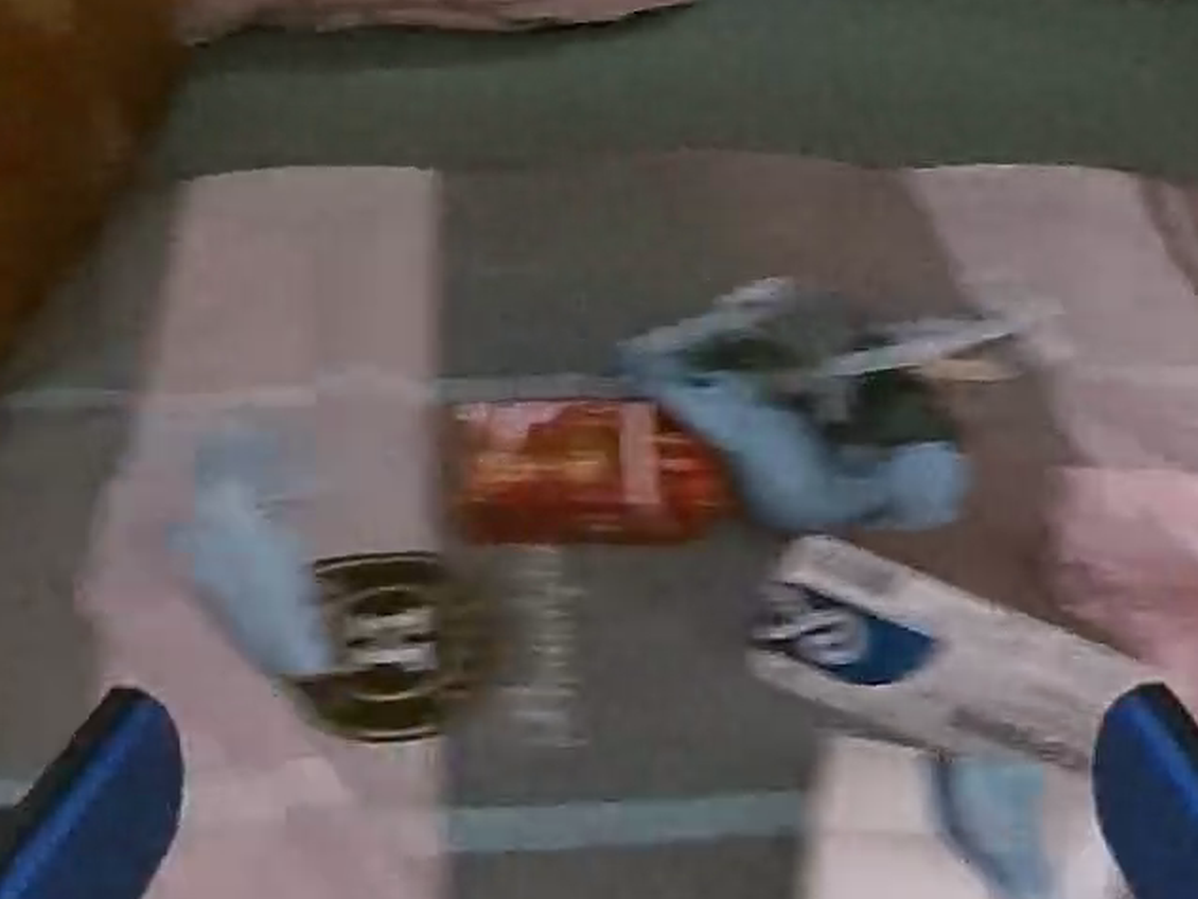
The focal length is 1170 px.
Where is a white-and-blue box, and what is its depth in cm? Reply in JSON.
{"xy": [924, 653], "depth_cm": 35.4}
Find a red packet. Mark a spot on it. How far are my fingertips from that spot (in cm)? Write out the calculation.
Where the fingertips would meet: at (633, 682), depth ≈ 13.1 cm
Red packet: at (587, 468), depth ≈ 42.5 cm
Ahead = object depth - fingertip depth = 42.5 - 13.1 = 29.4 cm
Right of the fingertips ≈ -1.7 cm
Down from the fingertips ≈ -0.2 cm
Distance = sqrt(ahead^2 + right^2 + down^2) = sqrt(29.4^2 + (-1.7)^2 + (-0.2)^2) = 29.4 cm
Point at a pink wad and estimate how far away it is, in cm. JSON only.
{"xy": [1189, 599], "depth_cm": 37.1}
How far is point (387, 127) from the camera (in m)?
0.67
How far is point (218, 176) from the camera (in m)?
0.60
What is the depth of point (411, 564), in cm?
40.8
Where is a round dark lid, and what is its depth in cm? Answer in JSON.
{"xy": [385, 646], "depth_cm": 38.0}
